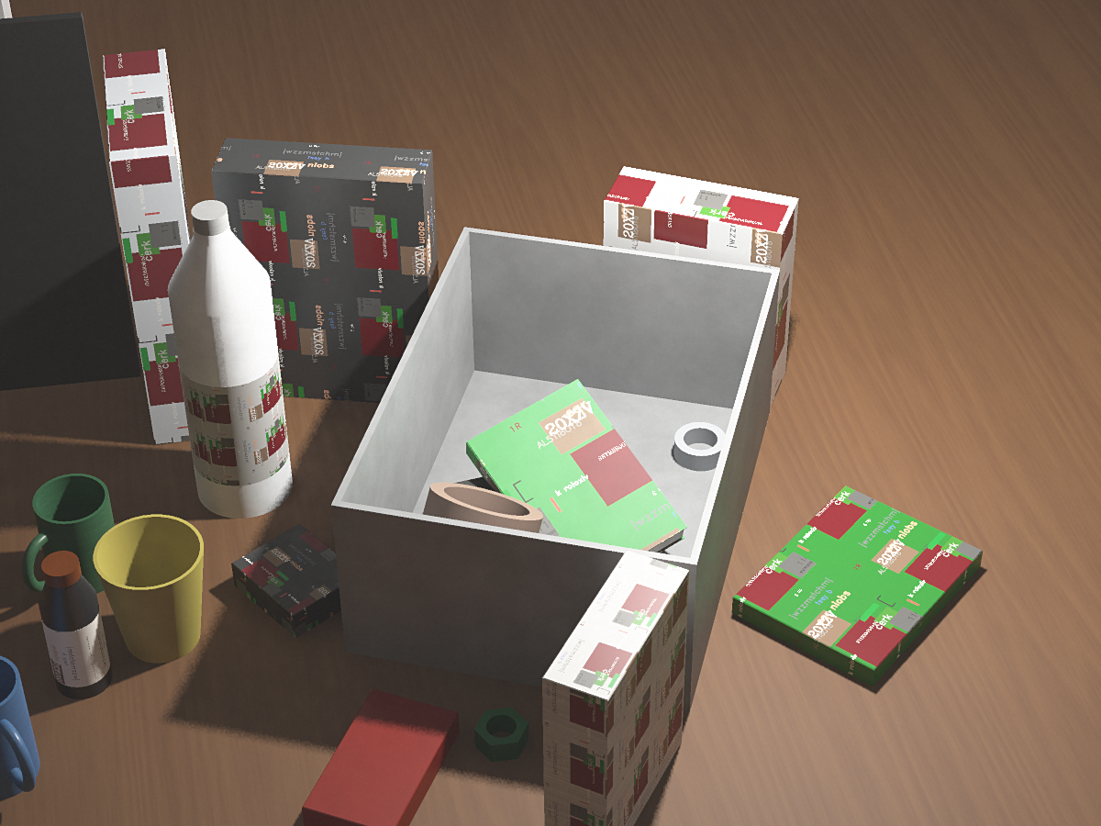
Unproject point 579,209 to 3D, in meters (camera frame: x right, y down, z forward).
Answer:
(0.031, -0.221, 2.395)

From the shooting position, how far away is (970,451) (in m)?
2.082

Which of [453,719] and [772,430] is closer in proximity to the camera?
[453,719]

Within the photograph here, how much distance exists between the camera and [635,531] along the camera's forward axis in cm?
192.7

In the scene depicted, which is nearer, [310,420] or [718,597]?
[718,597]

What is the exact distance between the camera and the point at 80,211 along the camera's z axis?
6.088 feet

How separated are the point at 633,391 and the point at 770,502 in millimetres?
197

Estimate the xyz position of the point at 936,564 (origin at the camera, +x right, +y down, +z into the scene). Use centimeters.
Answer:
(33.8, 13.3, 193.4)

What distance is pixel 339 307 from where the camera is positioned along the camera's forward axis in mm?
2073

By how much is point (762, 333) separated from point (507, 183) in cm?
56.6

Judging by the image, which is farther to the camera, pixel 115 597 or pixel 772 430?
pixel 772 430

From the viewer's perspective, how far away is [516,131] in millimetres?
2516

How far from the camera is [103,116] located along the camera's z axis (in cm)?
254.9

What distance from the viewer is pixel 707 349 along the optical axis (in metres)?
2.089

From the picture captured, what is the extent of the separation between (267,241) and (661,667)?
0.605 metres

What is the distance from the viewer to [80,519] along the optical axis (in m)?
1.890

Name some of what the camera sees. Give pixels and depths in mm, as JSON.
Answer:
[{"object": "book", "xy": [576, 474], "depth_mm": 1951}]

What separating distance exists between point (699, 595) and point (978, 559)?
1.024 feet
